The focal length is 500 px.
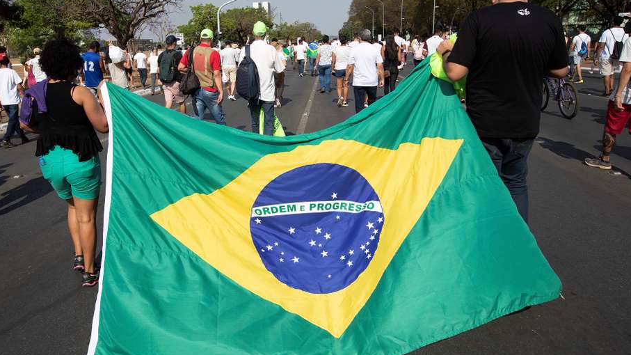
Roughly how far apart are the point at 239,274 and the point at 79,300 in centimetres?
162

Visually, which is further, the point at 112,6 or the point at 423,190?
the point at 112,6

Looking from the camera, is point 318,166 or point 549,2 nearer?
point 318,166

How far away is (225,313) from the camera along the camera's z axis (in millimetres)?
2753

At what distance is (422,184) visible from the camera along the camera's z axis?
317 centimetres

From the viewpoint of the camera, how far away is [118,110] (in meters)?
3.11

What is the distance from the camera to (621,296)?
3.56 m

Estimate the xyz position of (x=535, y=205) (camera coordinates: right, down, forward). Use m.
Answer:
(2.44, 0.31, 5.59)

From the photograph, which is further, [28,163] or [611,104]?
[28,163]

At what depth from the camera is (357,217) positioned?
10.2 feet

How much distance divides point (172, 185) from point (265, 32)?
4943 mm

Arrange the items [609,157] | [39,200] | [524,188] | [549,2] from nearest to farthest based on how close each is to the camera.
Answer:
[524,188]
[39,200]
[609,157]
[549,2]

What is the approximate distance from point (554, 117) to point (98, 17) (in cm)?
2665

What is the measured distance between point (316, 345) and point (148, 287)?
98cm

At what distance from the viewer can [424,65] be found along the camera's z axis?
343 cm

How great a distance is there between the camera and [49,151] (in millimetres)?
3605

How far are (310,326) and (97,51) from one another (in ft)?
34.6

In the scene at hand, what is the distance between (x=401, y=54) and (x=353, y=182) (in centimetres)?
1547

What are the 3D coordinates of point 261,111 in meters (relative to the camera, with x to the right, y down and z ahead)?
(-0.83, -1.00, 7.58)

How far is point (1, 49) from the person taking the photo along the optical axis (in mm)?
10104

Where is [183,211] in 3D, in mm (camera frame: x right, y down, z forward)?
(-796, 207, 2987)

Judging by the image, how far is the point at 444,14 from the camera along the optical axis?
71120mm

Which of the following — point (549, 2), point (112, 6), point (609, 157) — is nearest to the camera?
point (609, 157)
